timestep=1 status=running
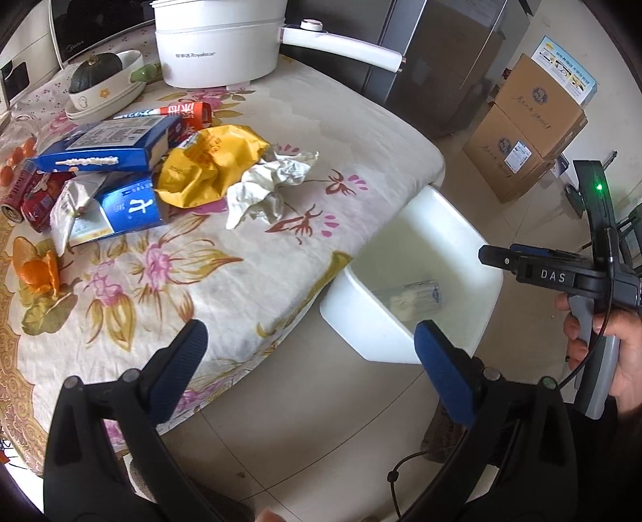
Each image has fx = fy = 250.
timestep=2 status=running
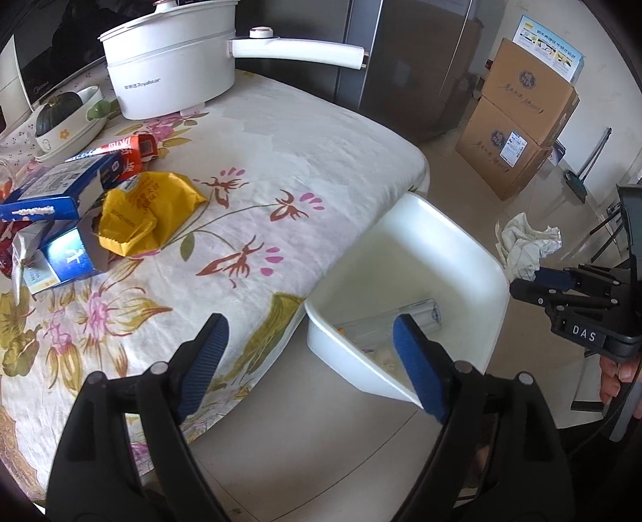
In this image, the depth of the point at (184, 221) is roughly 19.7 centimetres.
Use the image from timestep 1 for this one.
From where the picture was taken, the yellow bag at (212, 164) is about 18.9 centimetres away.
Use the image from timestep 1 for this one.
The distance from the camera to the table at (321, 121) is 30.8 centimetres.
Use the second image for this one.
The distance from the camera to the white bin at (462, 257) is 30.8 centimetres.
